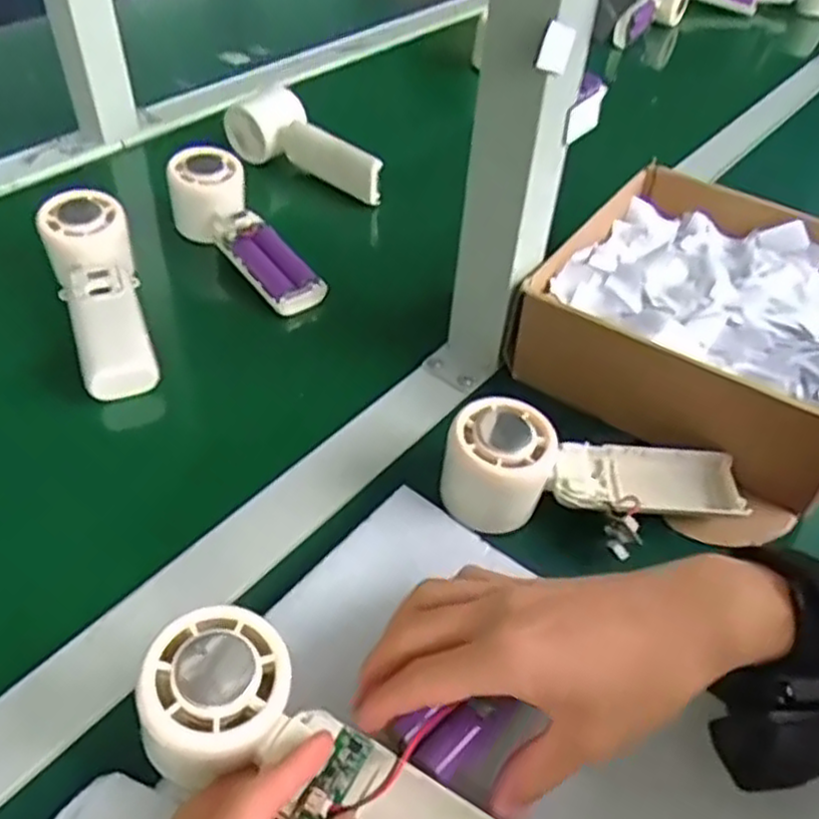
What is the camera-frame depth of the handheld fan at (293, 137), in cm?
65.6
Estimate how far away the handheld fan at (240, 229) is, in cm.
57.5
